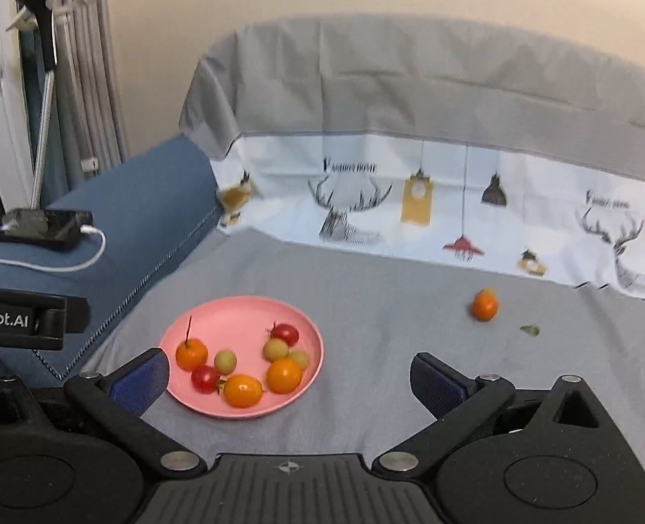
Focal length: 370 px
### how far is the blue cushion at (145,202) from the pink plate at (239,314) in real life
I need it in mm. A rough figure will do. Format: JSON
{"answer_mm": 237}

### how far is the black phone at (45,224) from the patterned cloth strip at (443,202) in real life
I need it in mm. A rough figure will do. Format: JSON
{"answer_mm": 712}

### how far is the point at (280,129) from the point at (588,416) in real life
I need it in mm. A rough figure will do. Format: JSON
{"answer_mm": 775}

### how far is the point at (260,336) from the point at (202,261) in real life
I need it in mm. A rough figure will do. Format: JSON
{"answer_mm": 200}

